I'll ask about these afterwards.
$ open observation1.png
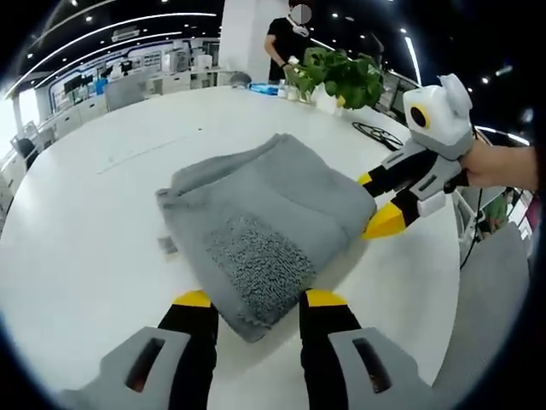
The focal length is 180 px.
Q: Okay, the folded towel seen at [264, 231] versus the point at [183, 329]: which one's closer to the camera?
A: The point at [183, 329]
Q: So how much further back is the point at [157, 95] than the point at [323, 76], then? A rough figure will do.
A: 122 centimetres
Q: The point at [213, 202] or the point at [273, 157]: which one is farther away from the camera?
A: The point at [273, 157]
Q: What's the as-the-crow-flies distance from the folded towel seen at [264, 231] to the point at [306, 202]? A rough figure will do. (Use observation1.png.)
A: 5 centimetres
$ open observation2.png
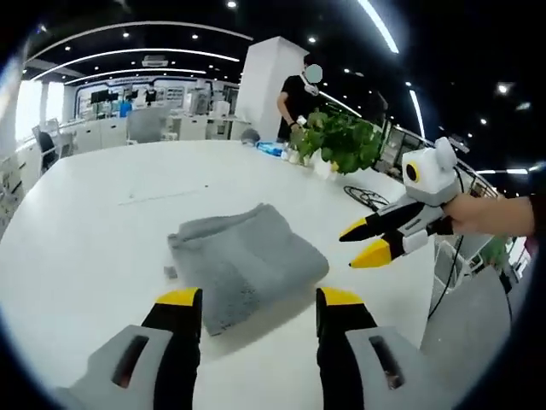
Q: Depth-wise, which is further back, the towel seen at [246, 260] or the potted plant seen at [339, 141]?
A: The potted plant
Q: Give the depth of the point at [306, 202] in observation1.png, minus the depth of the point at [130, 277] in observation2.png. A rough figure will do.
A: -3 centimetres
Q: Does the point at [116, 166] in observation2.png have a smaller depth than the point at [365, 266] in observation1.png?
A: No
